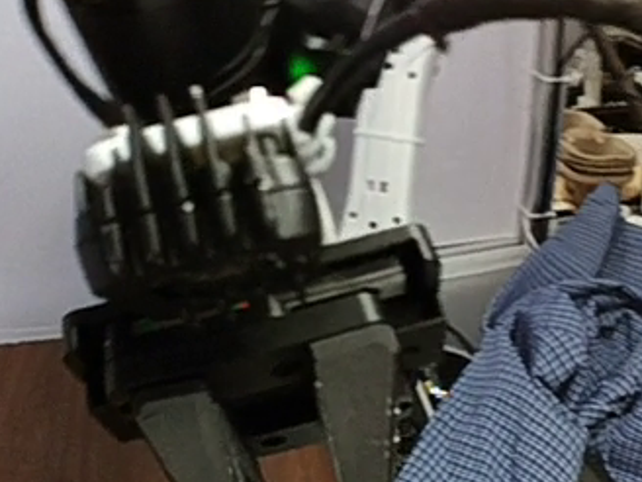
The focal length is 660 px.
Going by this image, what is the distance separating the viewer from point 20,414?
1.930 ft

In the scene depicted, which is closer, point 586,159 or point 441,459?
point 441,459

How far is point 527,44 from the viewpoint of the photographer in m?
0.678

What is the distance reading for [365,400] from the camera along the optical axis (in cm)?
14.8

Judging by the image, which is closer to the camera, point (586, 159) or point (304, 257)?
point (304, 257)

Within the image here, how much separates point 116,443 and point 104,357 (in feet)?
1.440

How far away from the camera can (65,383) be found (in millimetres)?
625

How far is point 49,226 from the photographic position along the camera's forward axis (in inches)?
26.54

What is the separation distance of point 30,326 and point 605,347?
63.6cm

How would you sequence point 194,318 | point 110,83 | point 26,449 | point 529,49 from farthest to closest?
point 529,49
point 26,449
point 110,83
point 194,318

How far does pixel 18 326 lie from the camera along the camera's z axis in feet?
2.396

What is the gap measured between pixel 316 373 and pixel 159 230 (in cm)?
7.4

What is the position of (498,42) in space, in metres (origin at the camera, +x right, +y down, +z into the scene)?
(0.193, -0.213, 0.674)

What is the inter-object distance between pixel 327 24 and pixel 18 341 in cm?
60.3

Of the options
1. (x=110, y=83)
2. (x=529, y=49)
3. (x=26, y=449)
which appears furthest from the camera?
(x=529, y=49)

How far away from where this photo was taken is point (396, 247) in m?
0.170

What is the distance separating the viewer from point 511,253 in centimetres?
77.7

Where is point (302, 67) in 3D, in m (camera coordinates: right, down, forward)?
(-0.007, -0.064, 0.238)

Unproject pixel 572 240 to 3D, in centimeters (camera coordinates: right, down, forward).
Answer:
(28.3, 0.1, 70.7)

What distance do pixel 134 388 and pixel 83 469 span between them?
445 mm

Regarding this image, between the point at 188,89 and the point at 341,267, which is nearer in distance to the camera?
the point at 341,267

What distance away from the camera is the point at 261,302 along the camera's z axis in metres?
0.160
